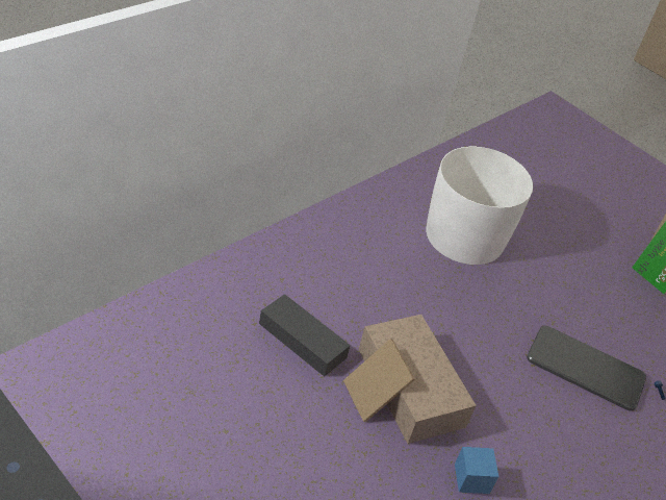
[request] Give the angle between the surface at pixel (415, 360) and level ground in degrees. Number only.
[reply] 0
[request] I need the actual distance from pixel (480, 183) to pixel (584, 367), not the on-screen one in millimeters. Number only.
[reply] 309
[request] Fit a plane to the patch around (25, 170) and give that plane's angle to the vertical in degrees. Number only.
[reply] 0
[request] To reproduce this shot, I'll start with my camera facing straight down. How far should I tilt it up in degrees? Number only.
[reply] 47
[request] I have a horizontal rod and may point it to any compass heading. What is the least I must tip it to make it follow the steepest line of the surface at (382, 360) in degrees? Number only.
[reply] 52
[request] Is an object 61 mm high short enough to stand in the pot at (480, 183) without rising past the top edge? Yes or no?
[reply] yes
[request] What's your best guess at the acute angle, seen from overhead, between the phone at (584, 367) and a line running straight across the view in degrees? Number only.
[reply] 28
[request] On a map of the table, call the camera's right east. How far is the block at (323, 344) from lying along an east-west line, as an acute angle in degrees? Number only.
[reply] 41
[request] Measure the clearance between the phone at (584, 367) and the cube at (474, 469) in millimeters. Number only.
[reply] 172
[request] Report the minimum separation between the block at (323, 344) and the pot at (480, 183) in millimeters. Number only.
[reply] 237
